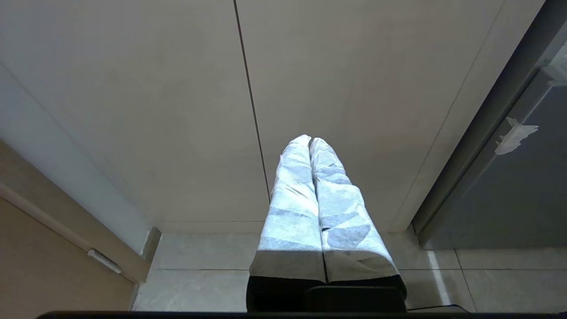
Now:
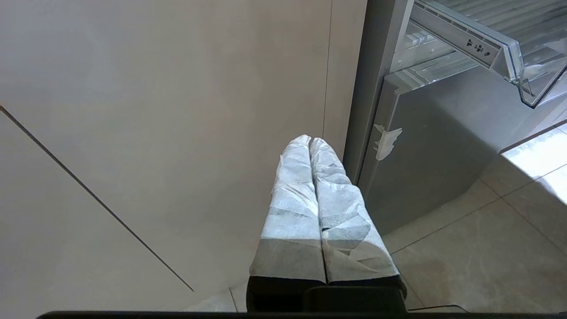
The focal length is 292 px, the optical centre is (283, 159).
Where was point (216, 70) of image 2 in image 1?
[387, 18]
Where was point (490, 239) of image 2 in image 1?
out of view
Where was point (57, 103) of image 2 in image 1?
[269, 13]
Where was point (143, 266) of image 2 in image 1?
[251, 179]
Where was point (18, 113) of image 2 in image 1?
[244, 14]
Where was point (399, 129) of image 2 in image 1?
[535, 127]
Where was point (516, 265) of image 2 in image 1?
out of view
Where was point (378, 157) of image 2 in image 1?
[498, 151]
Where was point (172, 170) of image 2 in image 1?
[313, 98]
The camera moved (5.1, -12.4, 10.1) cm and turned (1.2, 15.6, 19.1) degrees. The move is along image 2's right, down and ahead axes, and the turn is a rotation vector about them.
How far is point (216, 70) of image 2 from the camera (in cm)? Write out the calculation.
In image 1: (387, 18)
Lens distortion: small
With the camera's turn undone = (387, 18) rotated by (-1.2, -15.6, -19.1) degrees = (257, 18)
Shift in y = 18 - 70 = -52 px
Pixels from centre = 18 - 159 = -141 px
Depth = (focal length * move down - pixels from centre * move ahead) / shift = (292 * (-12.4) - (-141) * 10.1) / (-52) = (-3620.8 - (-1424.1)) / (-52) = -2196.7 / (-52) = 42.2 cm
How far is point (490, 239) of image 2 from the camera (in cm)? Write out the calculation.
In image 1: out of view, so can't triangulate
Depth by eye ≈ 112.2 cm
